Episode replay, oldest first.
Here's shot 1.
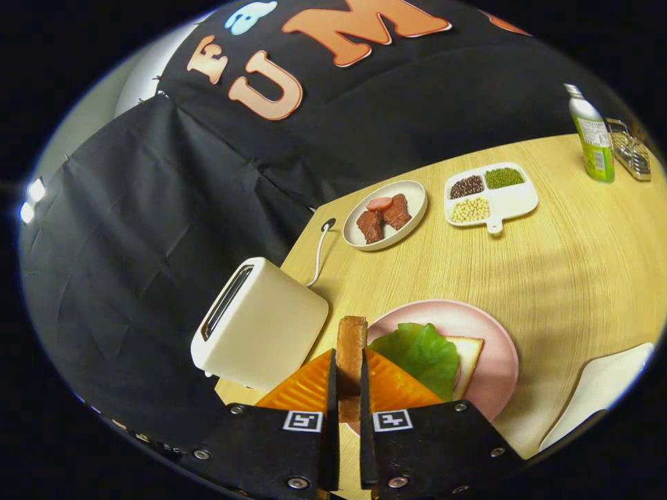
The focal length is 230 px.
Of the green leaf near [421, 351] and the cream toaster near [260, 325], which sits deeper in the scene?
cream toaster

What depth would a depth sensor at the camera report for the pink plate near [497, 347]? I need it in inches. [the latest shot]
6

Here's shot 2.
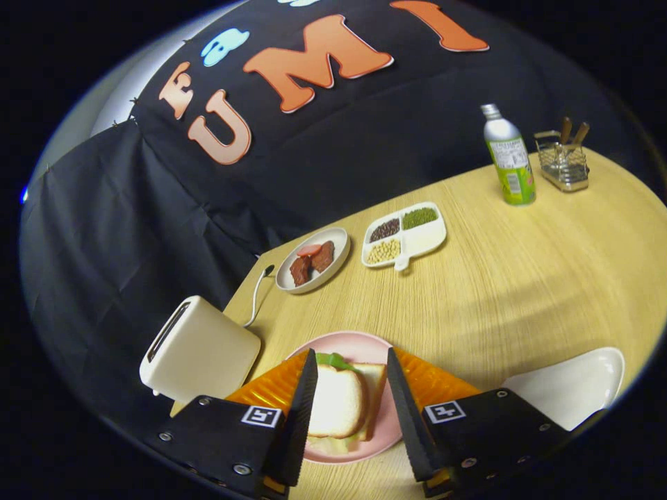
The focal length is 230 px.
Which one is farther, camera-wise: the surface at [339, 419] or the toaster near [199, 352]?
toaster near [199, 352]

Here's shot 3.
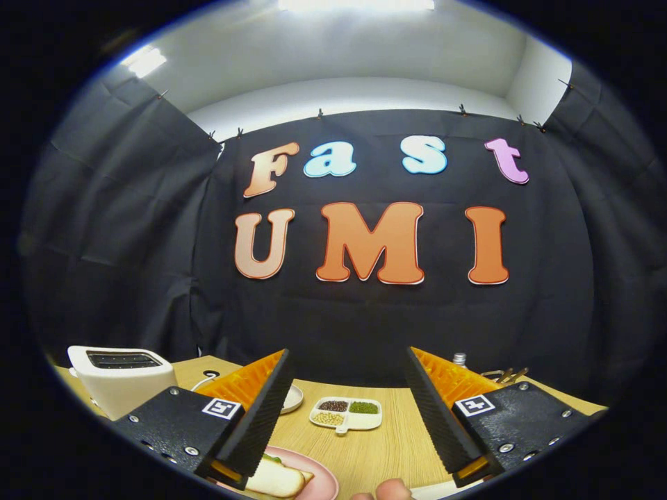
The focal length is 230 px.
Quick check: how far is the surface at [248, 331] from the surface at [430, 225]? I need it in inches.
34

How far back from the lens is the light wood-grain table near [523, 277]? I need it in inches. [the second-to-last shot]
8

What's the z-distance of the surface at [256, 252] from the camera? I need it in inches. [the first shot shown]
41

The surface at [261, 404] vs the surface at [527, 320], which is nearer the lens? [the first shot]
surface at [261, 404]

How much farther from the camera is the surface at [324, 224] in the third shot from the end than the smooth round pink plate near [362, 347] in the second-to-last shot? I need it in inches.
17

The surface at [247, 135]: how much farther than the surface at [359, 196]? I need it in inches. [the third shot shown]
16

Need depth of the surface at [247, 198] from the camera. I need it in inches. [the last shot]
42

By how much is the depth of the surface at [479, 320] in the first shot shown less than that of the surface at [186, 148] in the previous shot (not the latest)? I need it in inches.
23

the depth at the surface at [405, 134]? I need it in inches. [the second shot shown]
20

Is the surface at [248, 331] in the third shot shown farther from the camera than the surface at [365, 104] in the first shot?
Yep

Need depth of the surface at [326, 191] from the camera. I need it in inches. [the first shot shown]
39

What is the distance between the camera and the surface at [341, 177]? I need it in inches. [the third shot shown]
36

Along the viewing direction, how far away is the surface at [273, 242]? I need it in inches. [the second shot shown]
42

